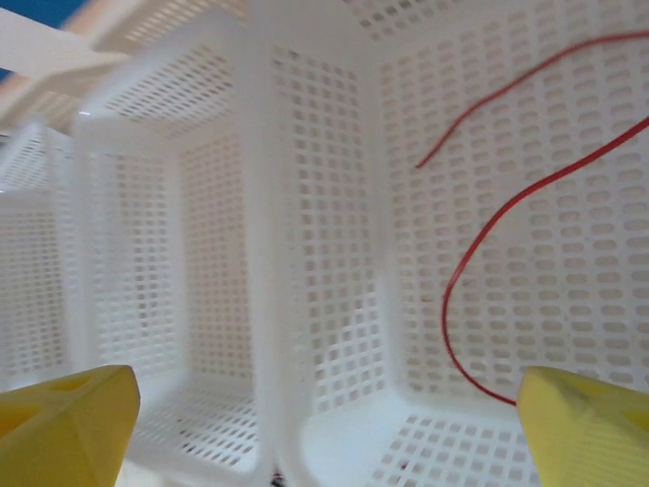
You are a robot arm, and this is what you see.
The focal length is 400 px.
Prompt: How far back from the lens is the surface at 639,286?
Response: 22.0cm

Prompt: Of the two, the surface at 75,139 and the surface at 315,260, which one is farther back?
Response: the surface at 75,139

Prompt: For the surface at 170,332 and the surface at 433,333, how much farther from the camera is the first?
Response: 17.0cm

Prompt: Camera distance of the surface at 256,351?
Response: 26.1cm

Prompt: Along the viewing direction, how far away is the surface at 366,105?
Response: 29.4cm

